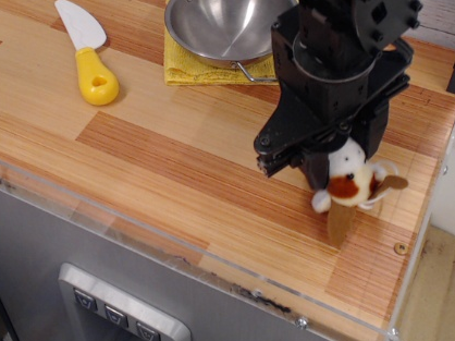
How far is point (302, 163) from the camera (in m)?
0.366
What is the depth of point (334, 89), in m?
0.325
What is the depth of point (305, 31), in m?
0.311
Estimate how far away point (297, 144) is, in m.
0.357
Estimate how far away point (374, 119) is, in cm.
36.9
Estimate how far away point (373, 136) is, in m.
0.385
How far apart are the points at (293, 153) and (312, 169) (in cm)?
1.5
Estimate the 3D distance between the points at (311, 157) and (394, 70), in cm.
6.6
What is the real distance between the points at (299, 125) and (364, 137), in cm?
6.5
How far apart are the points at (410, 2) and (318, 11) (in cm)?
4.1
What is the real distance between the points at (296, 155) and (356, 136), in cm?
5.9
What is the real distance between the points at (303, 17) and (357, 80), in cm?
4.0
